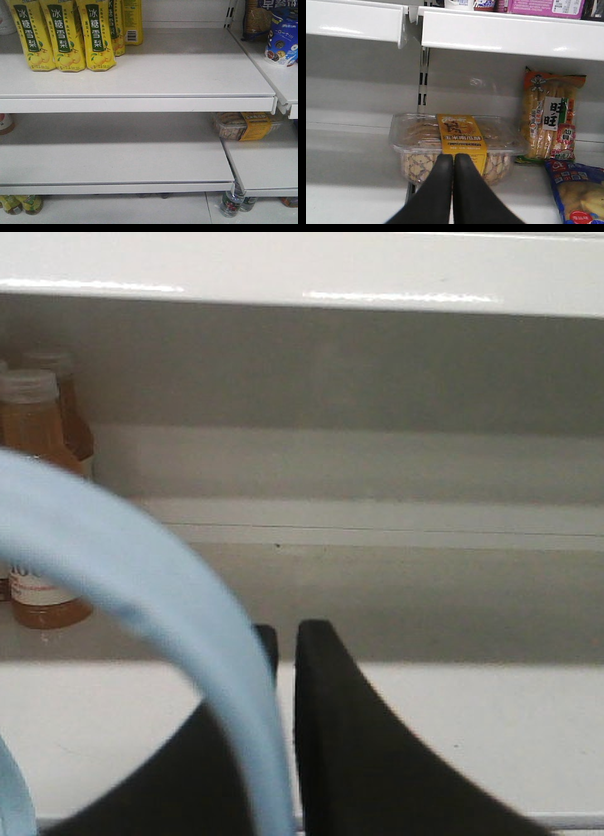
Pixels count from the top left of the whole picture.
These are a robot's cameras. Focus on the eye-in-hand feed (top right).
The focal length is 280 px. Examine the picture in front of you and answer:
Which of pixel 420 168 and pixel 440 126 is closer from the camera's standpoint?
pixel 420 168

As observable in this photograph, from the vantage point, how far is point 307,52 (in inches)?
23.17

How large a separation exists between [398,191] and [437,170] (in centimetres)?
39.9

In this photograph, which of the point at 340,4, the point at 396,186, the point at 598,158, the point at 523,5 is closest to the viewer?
the point at 340,4

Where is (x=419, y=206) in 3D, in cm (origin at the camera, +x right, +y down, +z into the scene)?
(-1.0, 2.6, 7.7)

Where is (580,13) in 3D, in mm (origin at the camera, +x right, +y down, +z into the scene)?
(141, -111, 311)

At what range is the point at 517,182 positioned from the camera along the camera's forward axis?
1.711 feet

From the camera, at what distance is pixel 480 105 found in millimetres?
642

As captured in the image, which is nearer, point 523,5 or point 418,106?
point 523,5

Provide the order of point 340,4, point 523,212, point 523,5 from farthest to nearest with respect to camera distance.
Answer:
1. point 523,212
2. point 523,5
3. point 340,4

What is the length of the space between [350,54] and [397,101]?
0.14 m

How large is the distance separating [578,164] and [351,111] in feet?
1.63

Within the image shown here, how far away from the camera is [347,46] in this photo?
1.925 feet

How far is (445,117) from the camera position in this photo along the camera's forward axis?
1.793 feet

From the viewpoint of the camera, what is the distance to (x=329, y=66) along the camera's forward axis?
0.60 meters

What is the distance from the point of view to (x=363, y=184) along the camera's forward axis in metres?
0.48

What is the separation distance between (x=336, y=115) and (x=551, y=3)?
52.4cm

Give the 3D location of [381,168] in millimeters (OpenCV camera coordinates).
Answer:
(-140, 107, 530)

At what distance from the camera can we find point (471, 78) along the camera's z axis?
0.62 meters

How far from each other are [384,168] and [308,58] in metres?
0.29

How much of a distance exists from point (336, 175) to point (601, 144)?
1.976ft

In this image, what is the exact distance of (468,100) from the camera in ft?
2.09

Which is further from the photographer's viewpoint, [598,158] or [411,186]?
[598,158]
